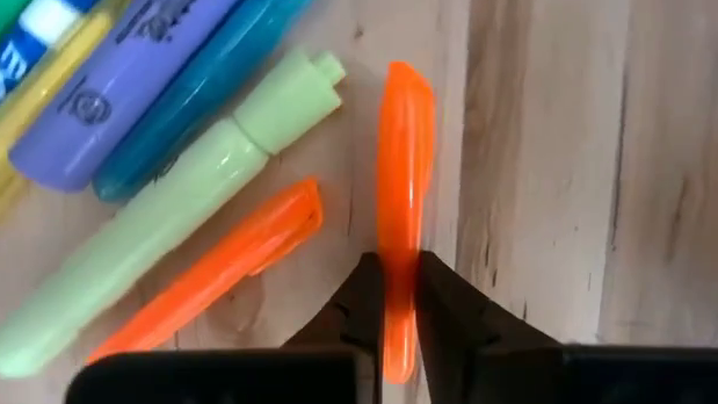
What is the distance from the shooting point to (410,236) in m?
0.091

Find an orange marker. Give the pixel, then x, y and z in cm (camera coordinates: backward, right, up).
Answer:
[401,193], at (-8.9, 1.0, 0.2)

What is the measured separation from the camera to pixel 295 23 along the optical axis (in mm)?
87

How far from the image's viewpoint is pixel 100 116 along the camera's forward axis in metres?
0.085

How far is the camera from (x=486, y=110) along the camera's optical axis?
87 mm

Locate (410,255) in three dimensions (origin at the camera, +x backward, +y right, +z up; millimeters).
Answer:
(-92, 12, -13)

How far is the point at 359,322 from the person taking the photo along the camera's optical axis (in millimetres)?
66

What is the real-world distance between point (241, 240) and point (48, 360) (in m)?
0.059

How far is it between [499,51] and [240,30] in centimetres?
5.9

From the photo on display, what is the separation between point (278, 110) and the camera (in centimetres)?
8.3

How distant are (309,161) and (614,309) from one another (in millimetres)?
85

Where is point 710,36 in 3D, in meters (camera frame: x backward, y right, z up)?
(-0.083, 0.079, 0.037)

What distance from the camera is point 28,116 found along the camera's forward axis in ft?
0.298

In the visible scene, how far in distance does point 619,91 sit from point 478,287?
0.185ft

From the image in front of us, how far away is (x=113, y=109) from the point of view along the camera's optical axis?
8.5cm
